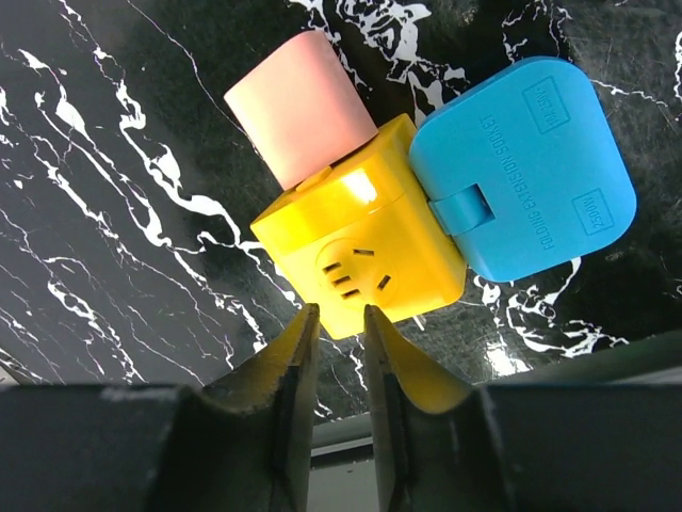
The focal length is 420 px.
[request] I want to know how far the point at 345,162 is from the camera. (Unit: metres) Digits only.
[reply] 0.146
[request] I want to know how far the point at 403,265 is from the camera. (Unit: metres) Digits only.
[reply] 0.143
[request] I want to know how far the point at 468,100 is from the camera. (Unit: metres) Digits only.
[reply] 0.125
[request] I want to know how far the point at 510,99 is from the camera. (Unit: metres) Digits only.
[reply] 0.122
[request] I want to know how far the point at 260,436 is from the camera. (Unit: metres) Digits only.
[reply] 0.061
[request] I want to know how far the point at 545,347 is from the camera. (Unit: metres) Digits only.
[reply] 0.215
